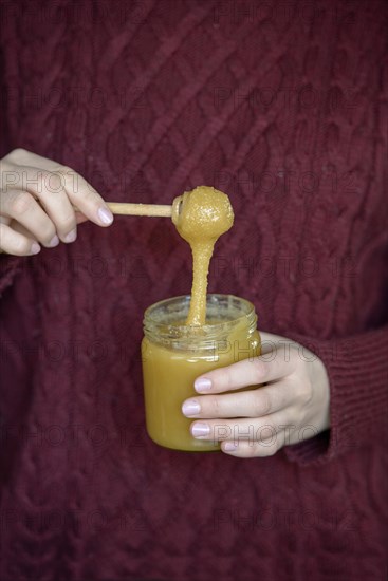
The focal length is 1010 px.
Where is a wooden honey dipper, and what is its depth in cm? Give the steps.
Location: (143, 209)
Edge pixels: (73, 207), (178, 209)
Size in pixels = √((178 − 73)² + (209 − 207)²) = 105 px
Real size ≈ 7.2 cm
Depth = focal length × real size ÷ size in pixels = 1010 × 7.2 ÷ 105 = 69.3 cm
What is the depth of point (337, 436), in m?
0.755
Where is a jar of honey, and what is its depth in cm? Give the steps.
Location: (189, 359)
Edge pixels: (151, 438), (222, 295)
Size in pixels = √((222 − 151)² + (438 − 295)²) = 160 px
Real size ≈ 11.1 cm
Depth = focal length × real size ÷ size in pixels = 1010 × 11.1 ÷ 160 = 70.1 cm
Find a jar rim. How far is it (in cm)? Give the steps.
Location: (203, 330)
Edge pixels: (144, 321), (255, 311)
Size in pixels = √((255 − 144)² + (321 − 311)²) = 111 px
Real size ≈ 7.8 cm
Depth = focal length × real size ÷ size in pixels = 1010 × 7.8 ÷ 111 = 71.0 cm
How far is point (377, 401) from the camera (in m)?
0.788
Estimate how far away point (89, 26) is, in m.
0.774
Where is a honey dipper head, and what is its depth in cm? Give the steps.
Location: (202, 213)
Edge pixels: (172, 218), (232, 210)
Size in pixels = √((232 − 172)² + (218 − 210)²) = 61 px
Real size ≈ 4.0 cm
Depth = focal length × real size ÷ size in pixels = 1010 × 4.0 ÷ 61 = 66.2 cm
